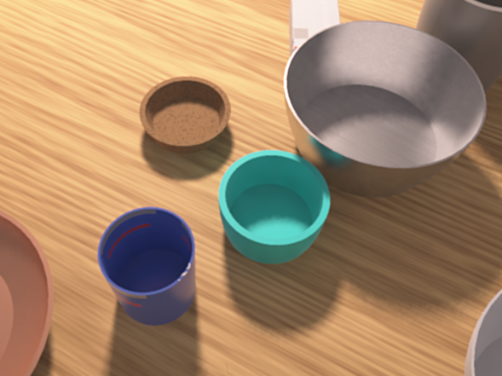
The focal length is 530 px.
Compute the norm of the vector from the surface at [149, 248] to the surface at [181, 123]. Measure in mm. 100
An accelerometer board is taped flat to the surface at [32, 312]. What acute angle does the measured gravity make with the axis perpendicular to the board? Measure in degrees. 32
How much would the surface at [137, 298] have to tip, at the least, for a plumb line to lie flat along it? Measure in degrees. 1
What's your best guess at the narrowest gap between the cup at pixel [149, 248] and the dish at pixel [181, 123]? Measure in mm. 68
